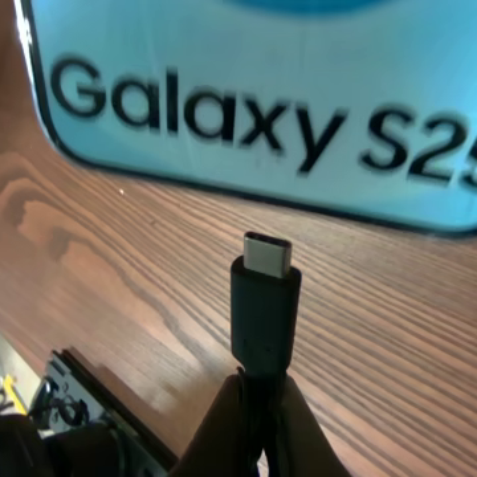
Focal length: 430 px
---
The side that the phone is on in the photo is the right.
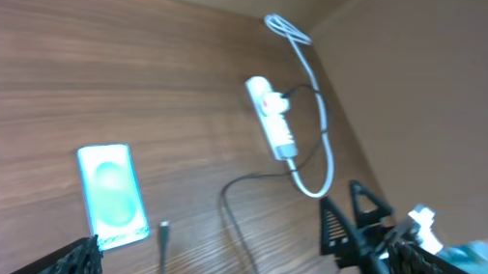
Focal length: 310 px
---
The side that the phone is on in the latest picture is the left.
